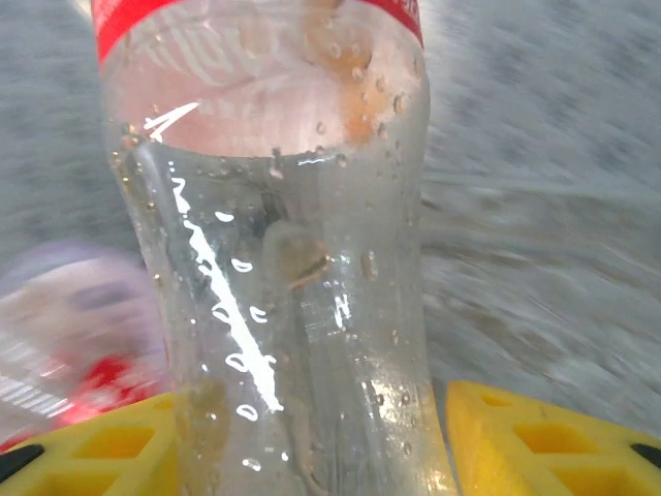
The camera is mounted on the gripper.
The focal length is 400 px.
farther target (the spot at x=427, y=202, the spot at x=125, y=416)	the spot at x=427, y=202
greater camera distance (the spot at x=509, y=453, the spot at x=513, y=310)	the spot at x=513, y=310
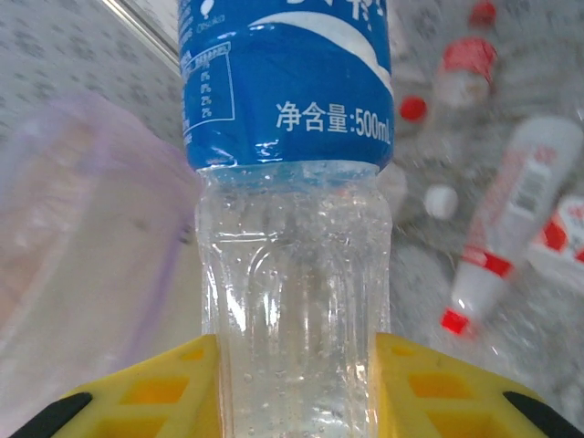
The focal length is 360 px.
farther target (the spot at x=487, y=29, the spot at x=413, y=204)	the spot at x=487, y=29
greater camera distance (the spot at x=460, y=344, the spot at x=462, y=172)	the spot at x=462, y=172
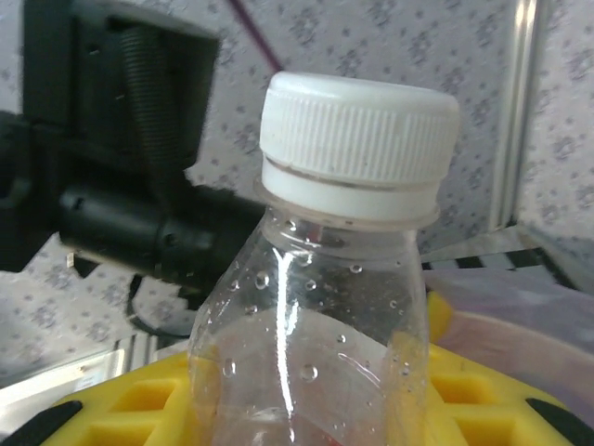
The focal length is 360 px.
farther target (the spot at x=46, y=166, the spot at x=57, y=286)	the spot at x=57, y=286
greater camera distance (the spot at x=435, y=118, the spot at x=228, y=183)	the spot at x=228, y=183
